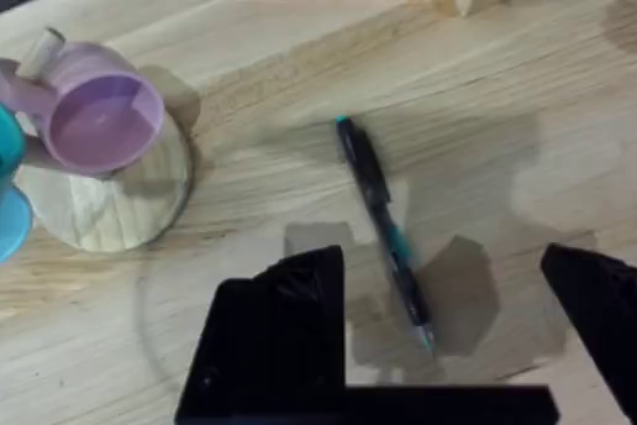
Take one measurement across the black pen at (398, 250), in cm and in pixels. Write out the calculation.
Real size: about 14.3 cm
Edge pixels: (345, 116), (434, 341)
Size in the image = sqrt((434 - 345)^2 + (341 - 116)^2) = 242 px
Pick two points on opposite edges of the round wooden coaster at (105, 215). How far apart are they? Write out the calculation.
Real size: about 9.7 cm
Edge pixels: (40, 221), (190, 164)
Size in the image = sqrt((190 - 40)^2 + (221 - 164)^2) = 160 px
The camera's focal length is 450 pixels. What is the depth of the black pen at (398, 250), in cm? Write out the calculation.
Distance from the camera = focal length * real size / size in the image = 450 * 14.3 / 242 = 26.6 cm
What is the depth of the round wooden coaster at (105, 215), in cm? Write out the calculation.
Distance from the camera = focal length * real size / size in the image = 450 * 9.7 / 160 = 27.3 cm
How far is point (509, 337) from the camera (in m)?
0.27
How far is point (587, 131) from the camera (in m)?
0.27
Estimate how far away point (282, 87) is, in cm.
27.2
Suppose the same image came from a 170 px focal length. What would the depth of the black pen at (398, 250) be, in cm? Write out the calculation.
Distance from the camera = focal length * real size / size in the image = 170 * 14.3 / 242 = 10.0 cm
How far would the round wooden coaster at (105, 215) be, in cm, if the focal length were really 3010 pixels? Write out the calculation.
Distance from the camera = focal length * real size / size in the image = 3010 * 9.7 / 160 = 182.5 cm
